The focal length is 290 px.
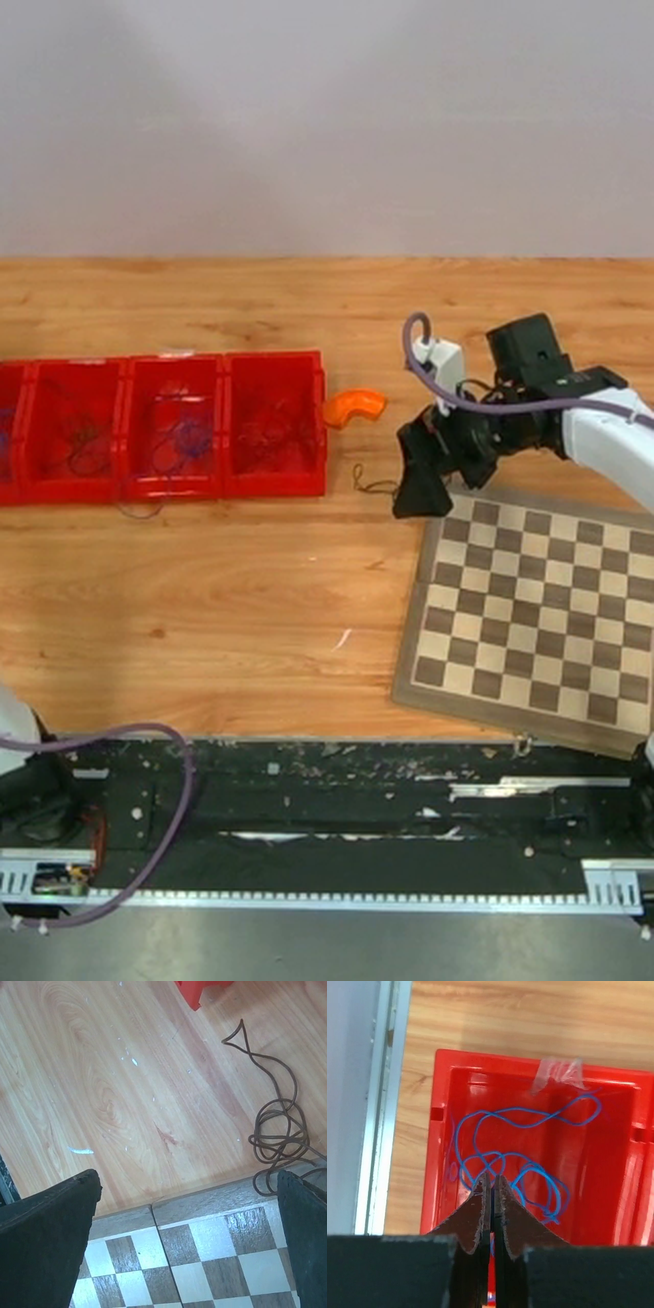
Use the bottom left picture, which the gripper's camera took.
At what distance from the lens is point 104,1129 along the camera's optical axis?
11.34 inches

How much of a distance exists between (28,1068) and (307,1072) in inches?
11.02

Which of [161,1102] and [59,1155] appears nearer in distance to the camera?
[161,1102]

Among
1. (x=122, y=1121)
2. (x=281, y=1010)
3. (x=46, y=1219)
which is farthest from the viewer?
(x=122, y=1121)

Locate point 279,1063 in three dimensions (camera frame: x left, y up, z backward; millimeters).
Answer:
(-85, 59, -204)

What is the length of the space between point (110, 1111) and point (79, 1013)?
9.9 centimetres

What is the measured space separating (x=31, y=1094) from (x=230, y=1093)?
222mm

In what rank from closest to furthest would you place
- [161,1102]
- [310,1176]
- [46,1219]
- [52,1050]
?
[46,1219]
[310,1176]
[161,1102]
[52,1050]

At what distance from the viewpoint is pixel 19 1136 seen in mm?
347

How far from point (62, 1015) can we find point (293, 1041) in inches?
8.77

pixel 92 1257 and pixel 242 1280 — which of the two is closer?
pixel 242 1280

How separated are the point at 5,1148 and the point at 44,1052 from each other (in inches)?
4.95

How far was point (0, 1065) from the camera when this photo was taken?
0.350m

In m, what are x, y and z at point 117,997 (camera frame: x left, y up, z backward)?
(0.040, 0.131, -0.266)

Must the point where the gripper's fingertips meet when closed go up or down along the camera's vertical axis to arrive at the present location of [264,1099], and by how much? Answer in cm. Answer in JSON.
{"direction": "up", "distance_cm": 5.1}

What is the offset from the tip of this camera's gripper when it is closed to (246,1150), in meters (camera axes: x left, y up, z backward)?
(-0.053, 0.012, -0.073)

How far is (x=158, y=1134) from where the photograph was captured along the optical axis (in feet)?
0.851

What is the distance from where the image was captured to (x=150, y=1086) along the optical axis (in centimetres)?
25.9

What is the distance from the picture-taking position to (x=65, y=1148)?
315mm

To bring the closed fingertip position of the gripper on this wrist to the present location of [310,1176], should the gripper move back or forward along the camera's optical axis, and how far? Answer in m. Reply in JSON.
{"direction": "forward", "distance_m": 0.030}

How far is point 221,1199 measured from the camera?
210 millimetres

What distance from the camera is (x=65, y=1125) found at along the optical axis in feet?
1.023

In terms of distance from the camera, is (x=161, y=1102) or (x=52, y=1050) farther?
(x=52, y=1050)

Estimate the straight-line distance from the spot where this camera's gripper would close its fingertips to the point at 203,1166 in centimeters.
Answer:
9.5

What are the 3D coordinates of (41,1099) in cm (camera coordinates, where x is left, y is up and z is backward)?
(12.8, 4.7, -32.4)

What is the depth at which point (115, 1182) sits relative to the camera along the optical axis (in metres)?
0.288

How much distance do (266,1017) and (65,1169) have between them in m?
0.240
